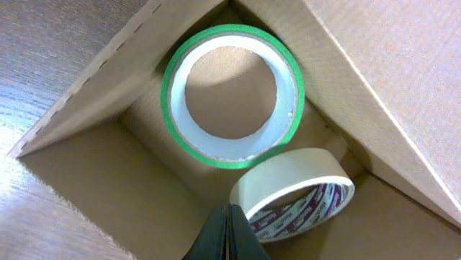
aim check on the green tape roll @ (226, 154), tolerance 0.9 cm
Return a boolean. false
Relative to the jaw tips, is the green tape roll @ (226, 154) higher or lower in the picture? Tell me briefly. The green tape roll @ (226, 154) is higher in the picture.
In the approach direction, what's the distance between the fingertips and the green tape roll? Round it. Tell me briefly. 8 cm in the pointing direction.
